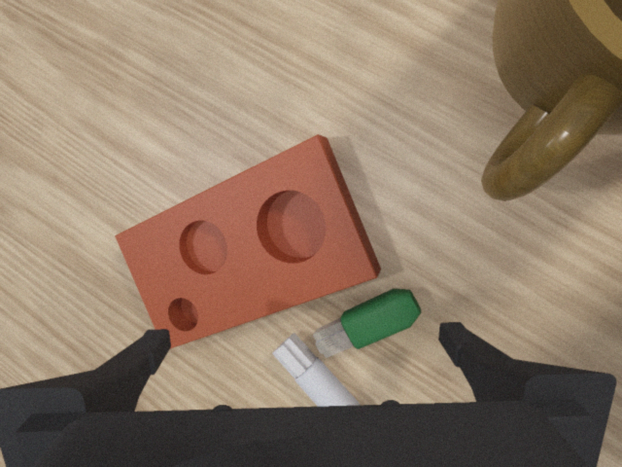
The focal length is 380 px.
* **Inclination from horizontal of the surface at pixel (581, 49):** 90 degrees
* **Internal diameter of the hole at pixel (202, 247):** 0.024 m
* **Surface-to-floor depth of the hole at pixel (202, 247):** 0.006 m
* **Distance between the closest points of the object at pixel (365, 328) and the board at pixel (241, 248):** 0.009 m
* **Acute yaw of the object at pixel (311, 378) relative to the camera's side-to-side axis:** 45 degrees
